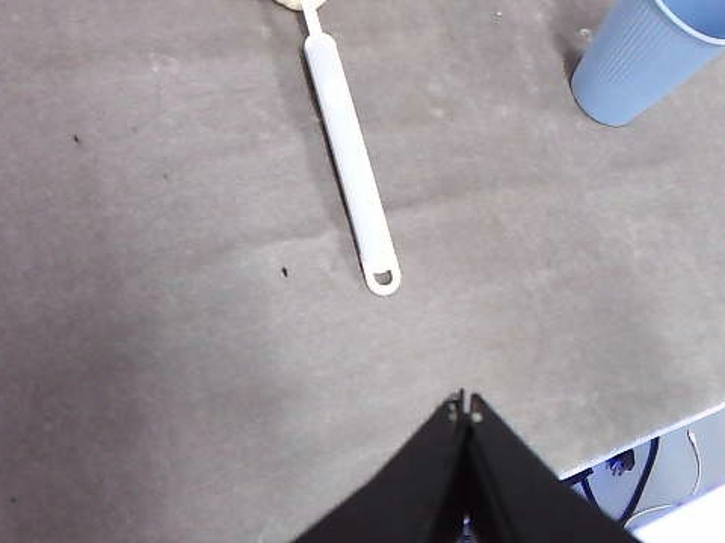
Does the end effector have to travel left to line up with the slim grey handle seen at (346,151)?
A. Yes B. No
A. Yes
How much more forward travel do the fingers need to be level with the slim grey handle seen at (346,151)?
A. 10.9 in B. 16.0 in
A. 10.9 in
